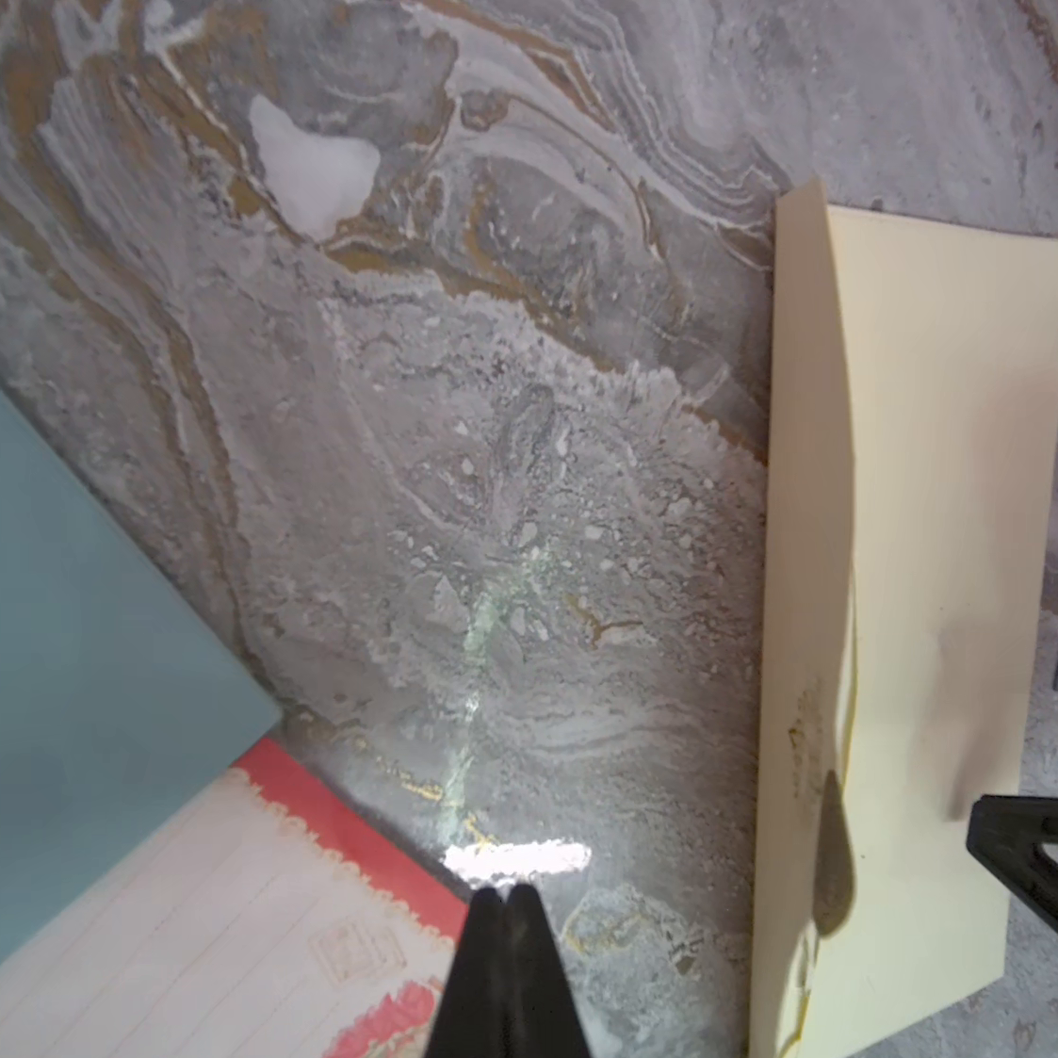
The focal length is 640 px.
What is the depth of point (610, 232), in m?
0.128
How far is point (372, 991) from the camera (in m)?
0.127
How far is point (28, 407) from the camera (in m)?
0.097
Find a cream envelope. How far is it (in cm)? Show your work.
Location: (924, 316)
Opposite edges: (904, 1026), (932, 222)
Size in the image = √((932 − 904)² + (1026 − 222)²) = 804 px
Physical size ≈ 22.4 cm
Depth = focal length × physical size ÷ size in the image = 640 × 22.4 ÷ 804 = 17.8 cm
